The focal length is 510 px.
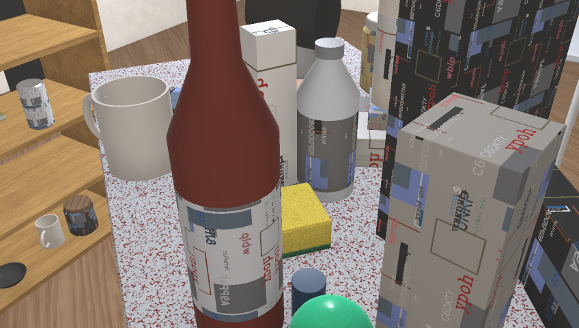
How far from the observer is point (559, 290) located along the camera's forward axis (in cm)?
41.0

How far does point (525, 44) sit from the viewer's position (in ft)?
1.433

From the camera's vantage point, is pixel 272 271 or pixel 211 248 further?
pixel 272 271

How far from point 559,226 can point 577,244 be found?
0.023m

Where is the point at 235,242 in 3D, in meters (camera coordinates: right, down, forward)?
(-0.037, 0.054, 0.351)

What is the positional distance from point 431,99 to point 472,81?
0.114ft

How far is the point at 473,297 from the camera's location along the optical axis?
1.026 feet

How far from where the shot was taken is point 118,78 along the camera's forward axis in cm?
63.8

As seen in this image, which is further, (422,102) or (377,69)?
(377,69)

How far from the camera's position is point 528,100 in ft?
1.594

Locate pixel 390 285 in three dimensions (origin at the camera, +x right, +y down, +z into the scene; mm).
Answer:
(71, 85, 359)

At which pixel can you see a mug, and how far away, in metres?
[132,125], 0.586 metres

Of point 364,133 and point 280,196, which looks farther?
point 364,133

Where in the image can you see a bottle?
(328, 124)

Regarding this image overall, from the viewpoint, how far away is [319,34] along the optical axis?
75.1 centimetres

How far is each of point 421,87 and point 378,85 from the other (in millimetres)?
215

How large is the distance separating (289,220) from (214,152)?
0.205m

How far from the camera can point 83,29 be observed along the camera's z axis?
4.638 feet

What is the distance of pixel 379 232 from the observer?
20.95 inches
